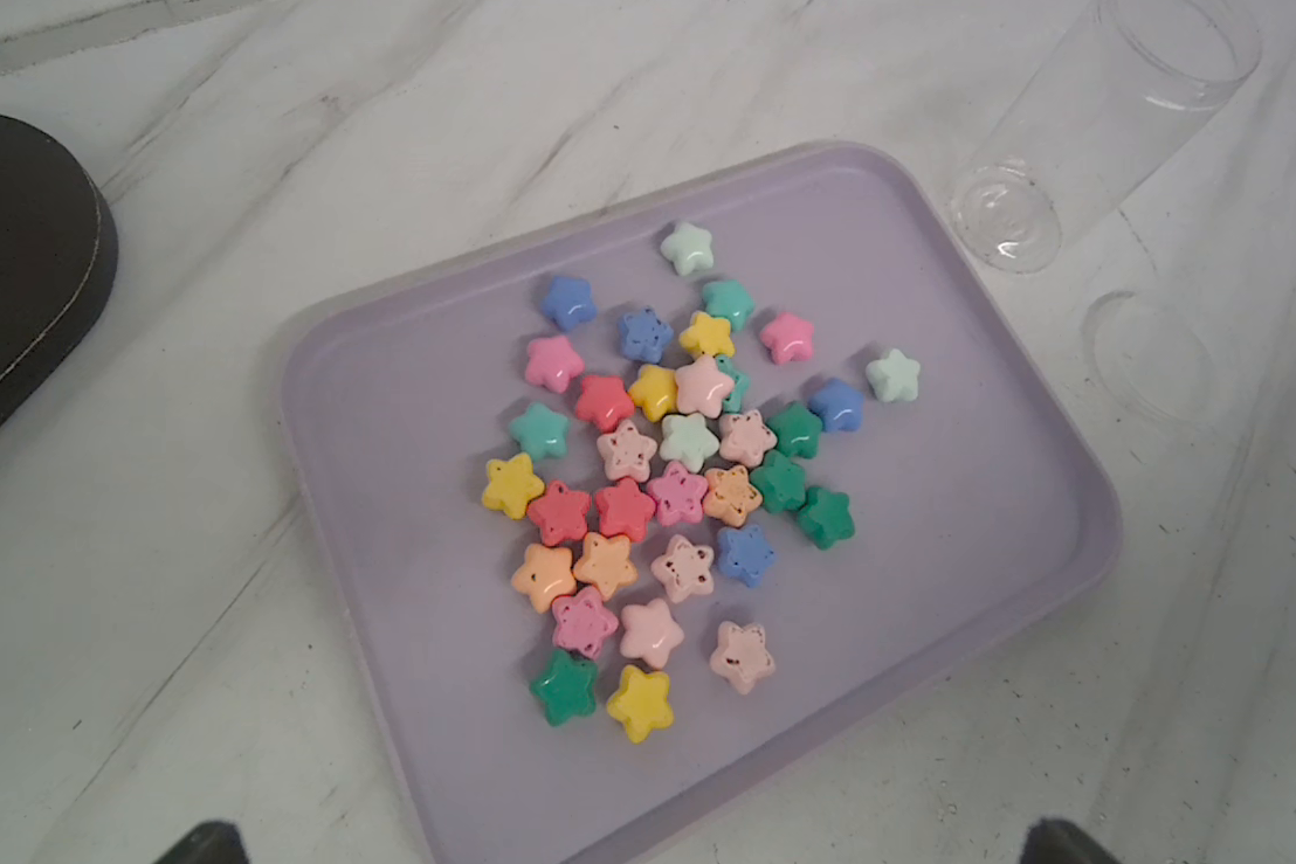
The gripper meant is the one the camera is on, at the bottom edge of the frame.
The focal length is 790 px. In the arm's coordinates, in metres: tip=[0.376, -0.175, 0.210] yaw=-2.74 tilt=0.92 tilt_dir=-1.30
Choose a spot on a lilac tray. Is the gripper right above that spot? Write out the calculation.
Lilac tray: pixel (979, 488)
Spot straight below the gripper: (525, 825)
Gap right in the picture ~ 0.188 m
Gap up in the picture ~ 0.120 m
Picture right, in the arm's axes = (cos(yaw), sin(yaw)) = (cos(-2.74), sin(-2.74)) = (-0.920, -0.391)
Picture up, in the arm's axes = (-sin(yaw), cos(yaw)) = (0.391, -0.920)
Move = gap right * picture right + gap up * picture up = 0.188 * (-0.920, -0.391) + 0.120 * (0.391, -0.920) = (-0.126, -0.184) m
Goal = tip + move = (0.376, -0.175) + (-0.126, -0.184) = (0.250, -0.359) m
Distance to move = sqrt((-0.126)**2 + (-0.184)**2) = 0.223 m
Lined up (within 0.02 m)? 0.223 >= 0.02, so no
